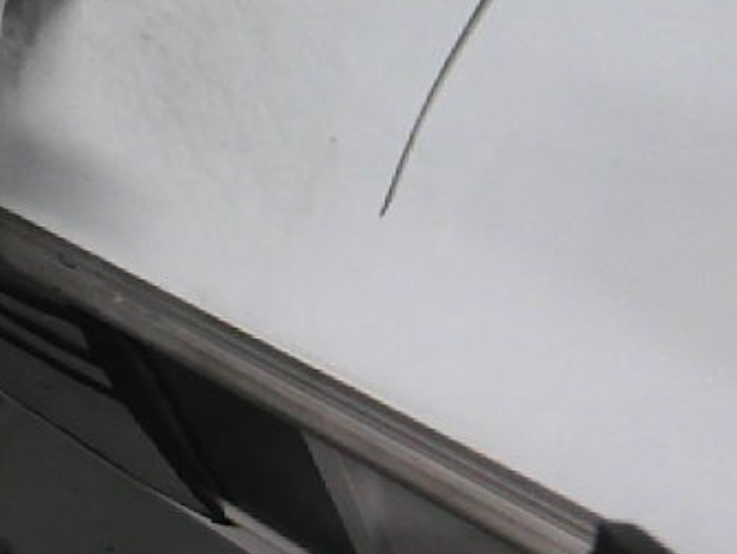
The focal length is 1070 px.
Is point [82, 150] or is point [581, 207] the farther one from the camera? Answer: point [82, 150]
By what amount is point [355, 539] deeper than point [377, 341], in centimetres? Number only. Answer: 25
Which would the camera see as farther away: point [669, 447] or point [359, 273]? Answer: point [359, 273]
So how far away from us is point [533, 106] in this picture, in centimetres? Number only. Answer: 27
